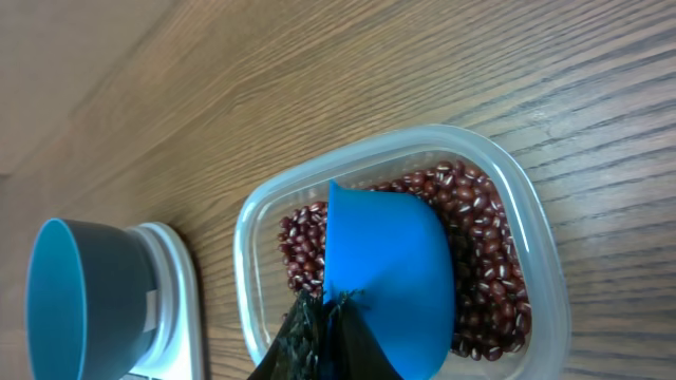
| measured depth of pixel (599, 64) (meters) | 0.16 |
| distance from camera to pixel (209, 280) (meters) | 0.34 |
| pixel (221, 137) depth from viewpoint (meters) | 0.34 |
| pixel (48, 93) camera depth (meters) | 0.57 |
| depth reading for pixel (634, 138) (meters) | 0.16 |
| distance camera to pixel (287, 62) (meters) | 0.29 |
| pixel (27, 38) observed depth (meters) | 0.45 |
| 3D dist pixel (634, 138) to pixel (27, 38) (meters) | 0.64 |
